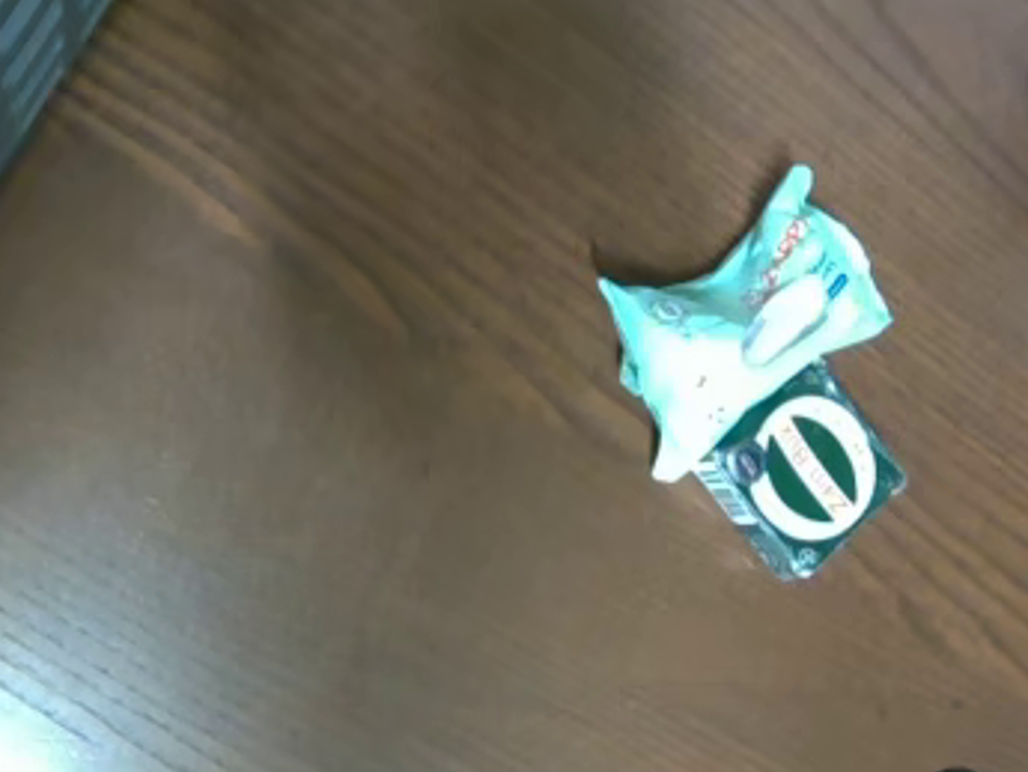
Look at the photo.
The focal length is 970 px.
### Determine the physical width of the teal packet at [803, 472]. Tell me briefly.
6.7cm

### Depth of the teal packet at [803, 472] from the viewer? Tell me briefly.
Roughly 37.5cm from the viewpoint.

